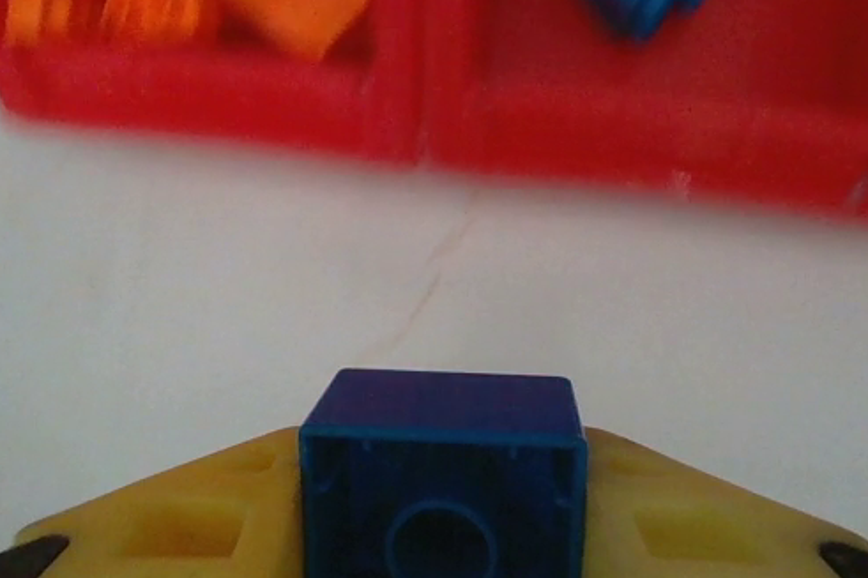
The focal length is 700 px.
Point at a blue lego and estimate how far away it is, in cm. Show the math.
Position in the image: (446, 478)
Opposite edges: (304, 505), (584, 505)
Apparent span = 584 - 304 = 280 px
Physical span ~ 3.0 cm
Distance = focal length * physical span / apparent span = 700 * 3.0 / 280 = 7.5 cm
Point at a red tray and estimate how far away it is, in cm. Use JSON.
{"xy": [831, 83], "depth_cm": 19.4}
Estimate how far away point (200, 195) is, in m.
0.216
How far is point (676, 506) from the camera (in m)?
0.071
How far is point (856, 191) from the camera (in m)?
0.161
